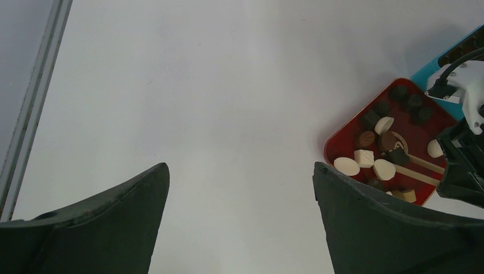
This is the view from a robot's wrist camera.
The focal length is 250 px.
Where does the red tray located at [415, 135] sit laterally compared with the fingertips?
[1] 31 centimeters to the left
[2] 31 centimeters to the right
2
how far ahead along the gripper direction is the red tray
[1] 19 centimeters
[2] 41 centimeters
1
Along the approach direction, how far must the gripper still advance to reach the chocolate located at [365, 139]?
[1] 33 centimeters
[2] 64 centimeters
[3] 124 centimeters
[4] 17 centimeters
4
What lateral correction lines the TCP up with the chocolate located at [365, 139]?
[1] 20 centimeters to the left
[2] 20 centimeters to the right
2
